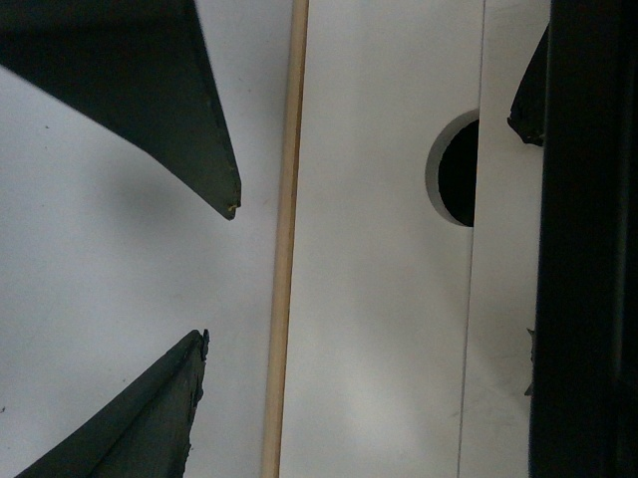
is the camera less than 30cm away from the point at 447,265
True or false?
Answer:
true
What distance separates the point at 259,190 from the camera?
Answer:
22.5cm
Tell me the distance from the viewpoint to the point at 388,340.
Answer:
15.6cm
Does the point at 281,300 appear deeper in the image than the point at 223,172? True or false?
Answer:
true
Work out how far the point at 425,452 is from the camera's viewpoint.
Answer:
13.7cm
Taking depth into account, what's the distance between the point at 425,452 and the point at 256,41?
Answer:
21.8cm
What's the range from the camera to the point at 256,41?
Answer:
22.3cm
